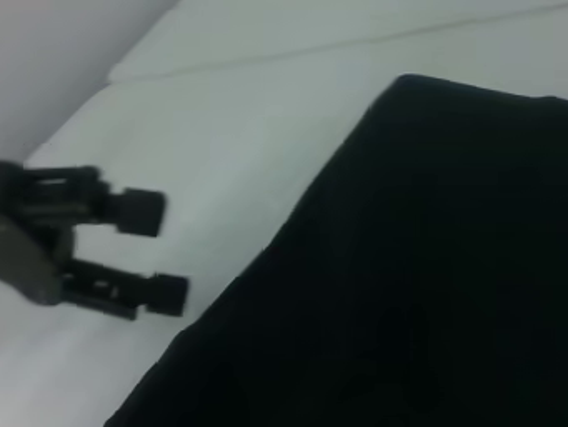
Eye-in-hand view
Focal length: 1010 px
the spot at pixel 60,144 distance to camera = 881 millimeters
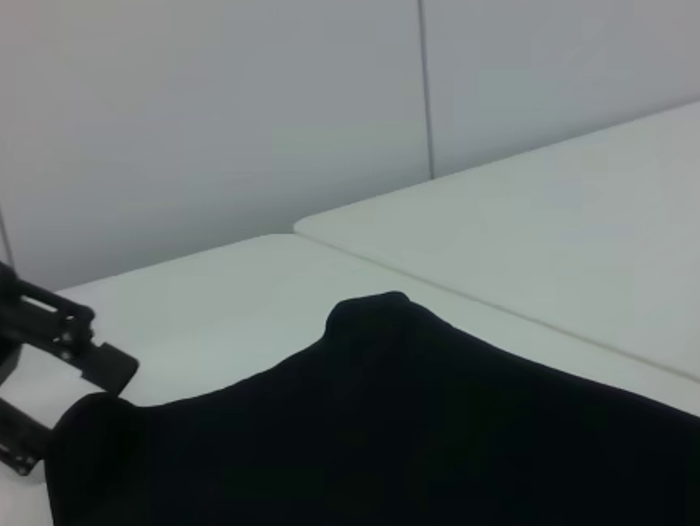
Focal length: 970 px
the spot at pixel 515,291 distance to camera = 634 millimeters
